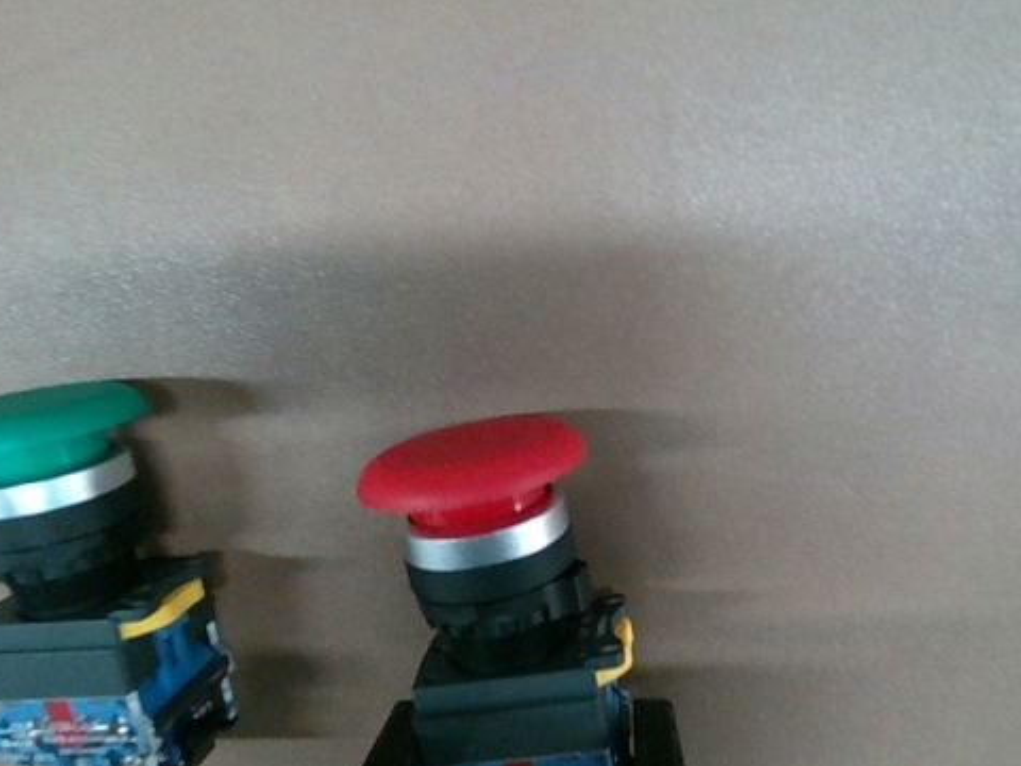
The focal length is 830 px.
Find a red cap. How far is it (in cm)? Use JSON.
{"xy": [479, 477], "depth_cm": 13.6}
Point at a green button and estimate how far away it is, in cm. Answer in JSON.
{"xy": [15, 439], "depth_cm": 14.0}
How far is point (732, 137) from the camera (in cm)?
14.4
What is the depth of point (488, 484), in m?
0.136
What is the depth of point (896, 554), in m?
0.158
